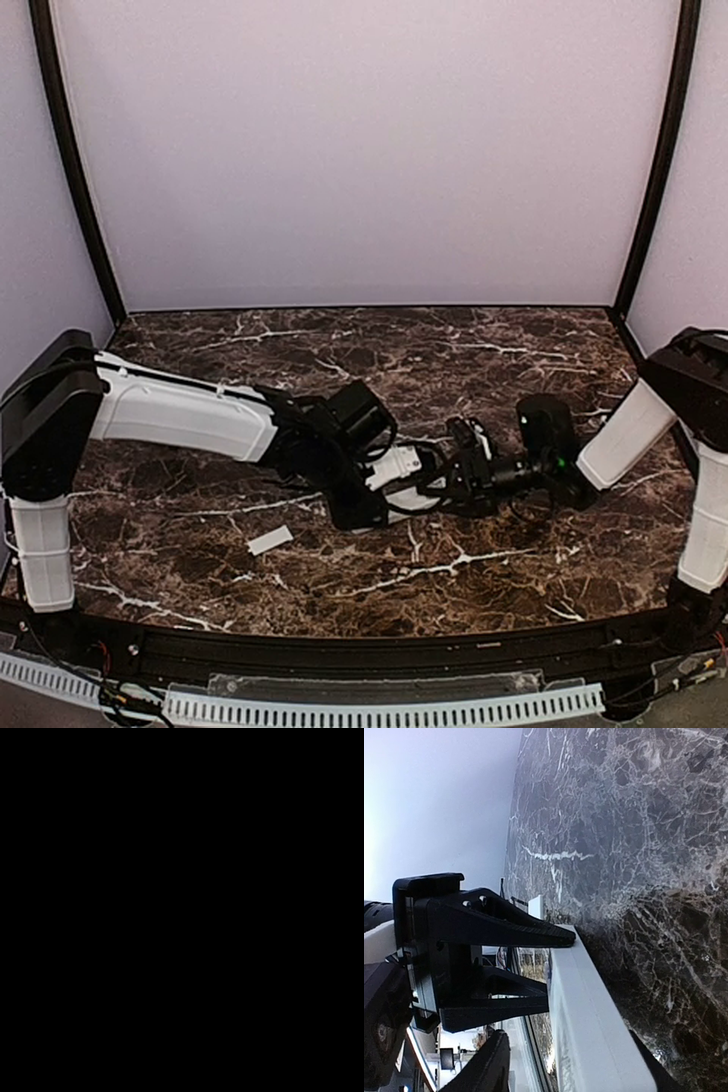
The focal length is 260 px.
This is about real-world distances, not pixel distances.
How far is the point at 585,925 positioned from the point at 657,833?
8.6 cm

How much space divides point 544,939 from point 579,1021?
65 mm

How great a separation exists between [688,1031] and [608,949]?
67 millimetres

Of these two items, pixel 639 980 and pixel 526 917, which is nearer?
pixel 639 980

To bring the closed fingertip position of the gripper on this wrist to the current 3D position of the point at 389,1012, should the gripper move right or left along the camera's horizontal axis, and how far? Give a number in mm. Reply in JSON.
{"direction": "left", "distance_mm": 73}

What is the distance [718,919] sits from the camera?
6.8 cm

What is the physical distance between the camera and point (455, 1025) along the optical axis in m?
0.140

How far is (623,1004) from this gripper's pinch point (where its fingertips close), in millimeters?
41

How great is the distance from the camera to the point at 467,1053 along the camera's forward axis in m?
2.963

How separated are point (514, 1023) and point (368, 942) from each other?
1.324ft

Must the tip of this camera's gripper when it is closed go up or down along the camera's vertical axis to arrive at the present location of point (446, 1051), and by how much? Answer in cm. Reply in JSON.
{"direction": "down", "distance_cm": 186.8}

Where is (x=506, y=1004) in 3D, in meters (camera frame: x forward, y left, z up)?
(0.144, 0.023, -0.055)

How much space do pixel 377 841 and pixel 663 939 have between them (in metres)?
0.775

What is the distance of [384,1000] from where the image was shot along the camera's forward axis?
0.086m

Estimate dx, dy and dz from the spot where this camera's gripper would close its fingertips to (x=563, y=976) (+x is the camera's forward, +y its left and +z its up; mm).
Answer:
(12, -1, 25)

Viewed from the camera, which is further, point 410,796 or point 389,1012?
point 410,796

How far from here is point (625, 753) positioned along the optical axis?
11.7 cm

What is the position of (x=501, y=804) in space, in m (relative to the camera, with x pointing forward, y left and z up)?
(0.642, 0.120, 0.278)

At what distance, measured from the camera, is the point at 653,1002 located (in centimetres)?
9.7

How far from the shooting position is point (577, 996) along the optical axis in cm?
8.9

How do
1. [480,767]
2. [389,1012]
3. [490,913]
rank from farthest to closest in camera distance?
[480,767]
[490,913]
[389,1012]

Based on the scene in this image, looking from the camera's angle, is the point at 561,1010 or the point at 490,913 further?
the point at 490,913

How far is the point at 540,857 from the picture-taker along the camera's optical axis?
292 mm

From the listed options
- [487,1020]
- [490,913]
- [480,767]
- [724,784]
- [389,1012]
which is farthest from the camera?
[480,767]

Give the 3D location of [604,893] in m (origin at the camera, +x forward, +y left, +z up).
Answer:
(0.144, -0.033, 0.009)

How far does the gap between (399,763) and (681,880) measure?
73.3 cm

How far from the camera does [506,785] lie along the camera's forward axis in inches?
24.38
